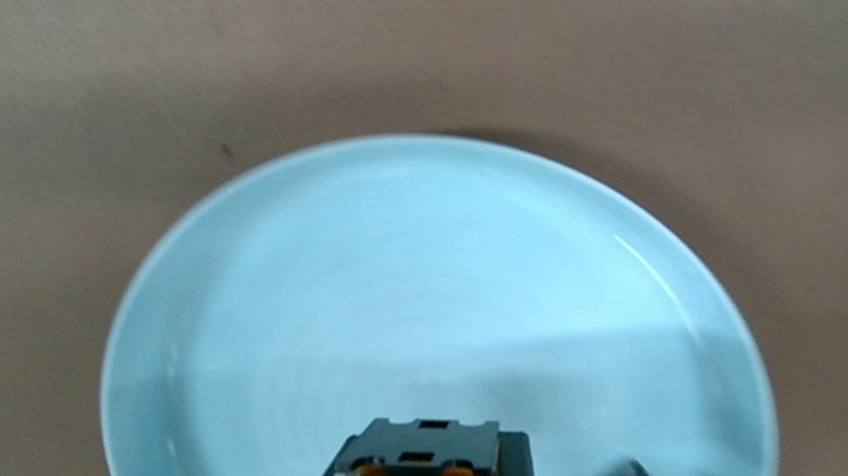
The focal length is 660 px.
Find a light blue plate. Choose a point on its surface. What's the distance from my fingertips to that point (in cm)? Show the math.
Where the fingertips would meet: pixel (434, 472), depth ≈ 16.4 cm
Light blue plate: pixel (389, 275), depth ≈ 18.9 cm
Forward = object depth - fingertip depth = 18.9 - 16.4 = 2.5 cm
Right of the fingertips ≈ -1.4 cm
Down from the fingertips ≈ -4.7 cm
Straight-line distance = √(forward² + right² + down²) = √(2.5² + (-1.4)² + (-4.7)²) = 5.5 cm
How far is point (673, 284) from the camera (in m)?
0.18
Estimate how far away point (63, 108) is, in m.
0.18
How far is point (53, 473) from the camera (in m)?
0.22
